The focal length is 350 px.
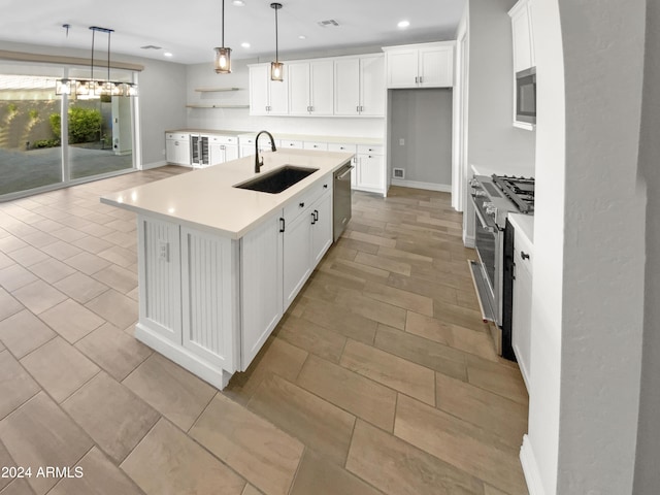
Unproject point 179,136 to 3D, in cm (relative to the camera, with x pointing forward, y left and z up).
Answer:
(808, 348, 257)

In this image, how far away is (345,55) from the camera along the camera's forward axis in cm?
628

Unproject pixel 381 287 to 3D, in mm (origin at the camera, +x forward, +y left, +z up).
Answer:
(2926, -429, -334)

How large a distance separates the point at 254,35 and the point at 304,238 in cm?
425

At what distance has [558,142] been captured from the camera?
38.2 inches

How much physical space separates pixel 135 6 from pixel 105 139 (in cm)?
416

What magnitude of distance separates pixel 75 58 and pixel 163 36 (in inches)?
77.1

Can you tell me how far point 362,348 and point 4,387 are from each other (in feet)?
6.30

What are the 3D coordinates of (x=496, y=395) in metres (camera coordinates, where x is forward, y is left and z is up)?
(1.77, -0.85, -0.75)

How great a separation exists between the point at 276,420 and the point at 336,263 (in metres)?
1.88

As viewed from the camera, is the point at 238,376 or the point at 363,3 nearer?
the point at 238,376

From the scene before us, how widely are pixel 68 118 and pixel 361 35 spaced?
5431 millimetres

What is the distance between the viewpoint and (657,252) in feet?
3.17

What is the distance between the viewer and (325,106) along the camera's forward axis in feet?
20.7

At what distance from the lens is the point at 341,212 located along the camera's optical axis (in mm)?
3836

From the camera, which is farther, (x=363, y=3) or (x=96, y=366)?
(x=363, y=3)

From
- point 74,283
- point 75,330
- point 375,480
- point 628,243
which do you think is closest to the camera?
point 628,243

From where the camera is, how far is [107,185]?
259 inches

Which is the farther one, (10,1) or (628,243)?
(10,1)

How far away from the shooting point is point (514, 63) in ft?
10.4

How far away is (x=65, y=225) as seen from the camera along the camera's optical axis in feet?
14.4

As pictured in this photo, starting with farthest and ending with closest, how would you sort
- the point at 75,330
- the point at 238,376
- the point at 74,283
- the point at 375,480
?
1. the point at 74,283
2. the point at 75,330
3. the point at 238,376
4. the point at 375,480

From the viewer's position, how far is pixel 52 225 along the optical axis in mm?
4371
